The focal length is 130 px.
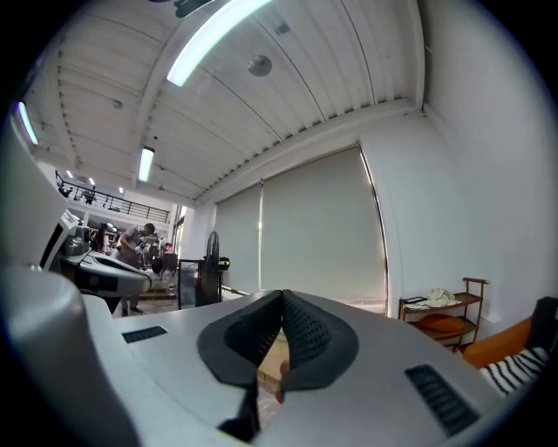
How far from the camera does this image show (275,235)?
2236 millimetres

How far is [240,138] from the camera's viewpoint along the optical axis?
6.778 ft

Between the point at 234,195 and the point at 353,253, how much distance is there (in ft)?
9.899

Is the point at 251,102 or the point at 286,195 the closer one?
the point at 251,102

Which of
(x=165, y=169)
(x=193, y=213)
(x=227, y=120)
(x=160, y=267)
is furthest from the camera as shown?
(x=193, y=213)

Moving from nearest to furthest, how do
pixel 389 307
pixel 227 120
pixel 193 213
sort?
pixel 389 307, pixel 227 120, pixel 193 213

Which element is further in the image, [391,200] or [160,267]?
[160,267]

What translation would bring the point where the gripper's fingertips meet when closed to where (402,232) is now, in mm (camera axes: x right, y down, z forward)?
(1224, 63, 930)

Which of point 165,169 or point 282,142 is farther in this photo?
point 165,169

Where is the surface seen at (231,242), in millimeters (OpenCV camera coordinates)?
(-1162, 503, 2986)

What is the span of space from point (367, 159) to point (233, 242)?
2967mm

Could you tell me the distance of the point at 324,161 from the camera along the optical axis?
195.9cm

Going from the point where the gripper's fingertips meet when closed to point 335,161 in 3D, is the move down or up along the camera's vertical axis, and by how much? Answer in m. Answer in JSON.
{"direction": "up", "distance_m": 0.980}

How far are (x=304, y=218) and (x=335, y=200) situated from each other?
0.520 metres

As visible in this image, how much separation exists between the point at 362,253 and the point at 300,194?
50.00 inches

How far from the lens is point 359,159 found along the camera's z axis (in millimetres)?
1623

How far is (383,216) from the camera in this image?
1240 millimetres

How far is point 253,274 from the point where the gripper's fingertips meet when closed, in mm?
2491

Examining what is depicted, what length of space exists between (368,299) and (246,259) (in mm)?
2160

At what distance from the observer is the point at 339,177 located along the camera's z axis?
69.36 inches

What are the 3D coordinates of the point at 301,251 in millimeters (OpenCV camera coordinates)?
(301, 438, 1882)

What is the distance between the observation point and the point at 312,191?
198.6 cm

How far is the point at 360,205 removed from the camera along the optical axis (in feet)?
4.985

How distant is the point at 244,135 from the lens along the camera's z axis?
6.643ft

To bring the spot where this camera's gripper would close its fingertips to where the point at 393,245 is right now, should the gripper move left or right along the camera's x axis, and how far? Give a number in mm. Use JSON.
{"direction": "right", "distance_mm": 1132}

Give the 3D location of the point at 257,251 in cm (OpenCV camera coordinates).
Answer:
(-42.8, 57.5, 239.8)

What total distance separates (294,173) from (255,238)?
4.708 ft
